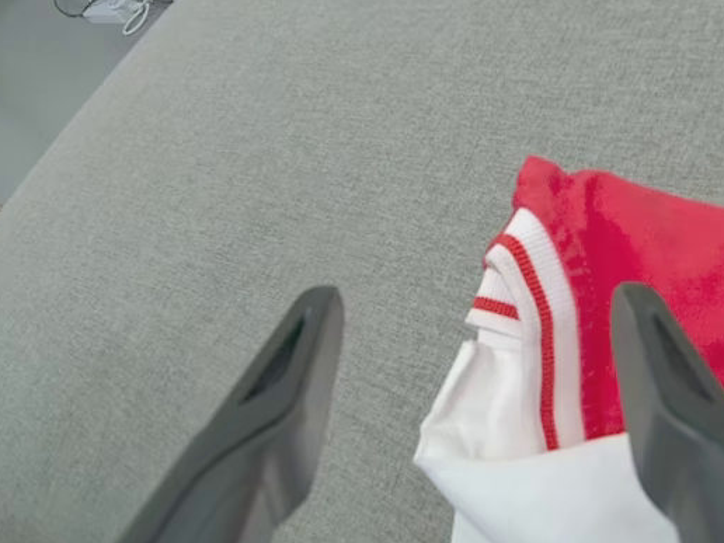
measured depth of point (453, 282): 23.5 cm
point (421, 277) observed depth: 24.5 cm
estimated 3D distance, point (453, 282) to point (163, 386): 13.7 cm
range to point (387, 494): 20.8 cm
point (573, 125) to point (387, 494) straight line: 14.1 cm
